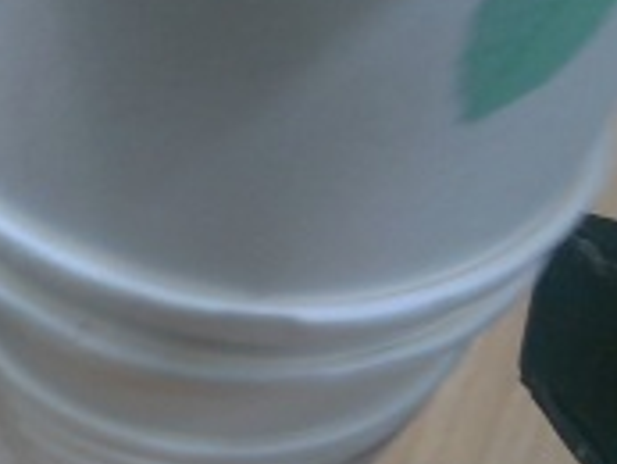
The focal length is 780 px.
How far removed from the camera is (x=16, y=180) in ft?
0.196

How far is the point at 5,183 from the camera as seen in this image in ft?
0.194

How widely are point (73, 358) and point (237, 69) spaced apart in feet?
0.096

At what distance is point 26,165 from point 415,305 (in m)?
0.035

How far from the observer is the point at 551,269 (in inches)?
3.88

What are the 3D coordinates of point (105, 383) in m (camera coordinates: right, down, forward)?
(-0.018, 0.014, 0.067)

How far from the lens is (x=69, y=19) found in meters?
0.054

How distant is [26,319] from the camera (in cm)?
6.4

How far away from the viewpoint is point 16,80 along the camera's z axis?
59 millimetres

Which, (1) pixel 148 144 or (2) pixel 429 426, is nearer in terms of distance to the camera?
(1) pixel 148 144

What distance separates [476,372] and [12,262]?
0.525 ft

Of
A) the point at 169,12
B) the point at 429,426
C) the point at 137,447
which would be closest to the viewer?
the point at 169,12

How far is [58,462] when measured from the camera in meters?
0.082

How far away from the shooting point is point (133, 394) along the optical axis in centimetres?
6.8

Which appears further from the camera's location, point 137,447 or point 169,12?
point 137,447

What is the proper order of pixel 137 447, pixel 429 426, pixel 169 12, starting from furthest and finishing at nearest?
pixel 429 426 → pixel 137 447 → pixel 169 12

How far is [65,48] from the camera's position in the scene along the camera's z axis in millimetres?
56

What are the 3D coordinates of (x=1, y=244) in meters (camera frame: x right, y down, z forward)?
(-0.025, 0.001, 0.059)

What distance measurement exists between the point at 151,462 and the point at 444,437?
12.5cm

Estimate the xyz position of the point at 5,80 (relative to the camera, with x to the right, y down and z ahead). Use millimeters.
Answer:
(-24, -12, 60)

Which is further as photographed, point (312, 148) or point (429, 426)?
point (429, 426)
